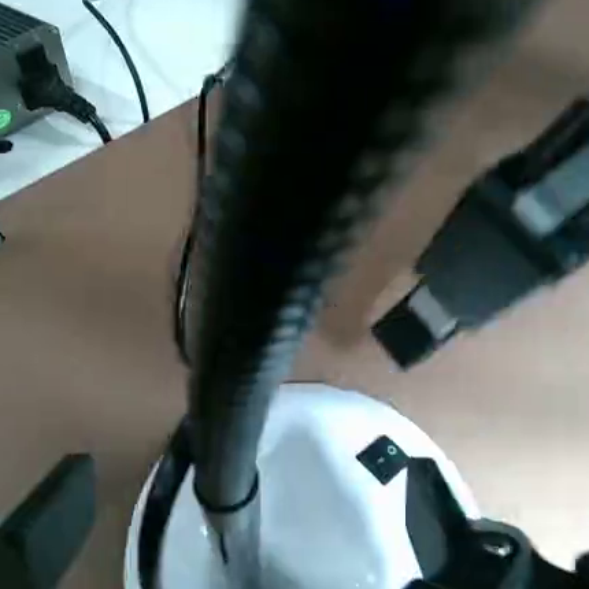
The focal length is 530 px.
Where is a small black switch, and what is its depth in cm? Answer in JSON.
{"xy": [381, 460], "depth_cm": 22.1}
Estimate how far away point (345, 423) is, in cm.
23.5
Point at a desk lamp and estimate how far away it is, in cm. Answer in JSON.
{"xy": [348, 545], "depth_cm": 20.2}
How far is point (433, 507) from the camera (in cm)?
11.2
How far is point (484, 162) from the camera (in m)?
0.391
